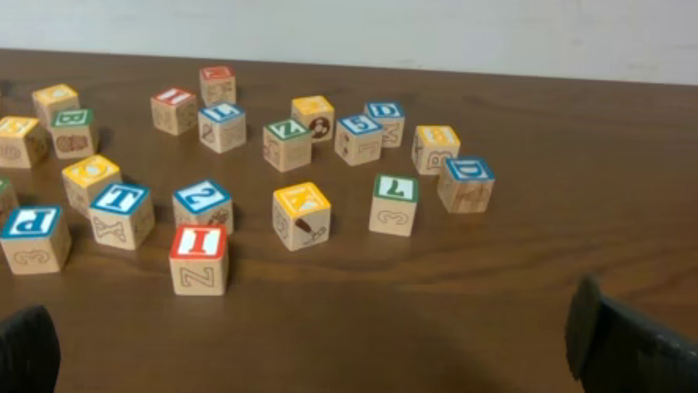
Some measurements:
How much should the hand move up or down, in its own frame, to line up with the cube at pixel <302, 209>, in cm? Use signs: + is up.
-9.3
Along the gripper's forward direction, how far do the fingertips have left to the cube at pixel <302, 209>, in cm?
21.5
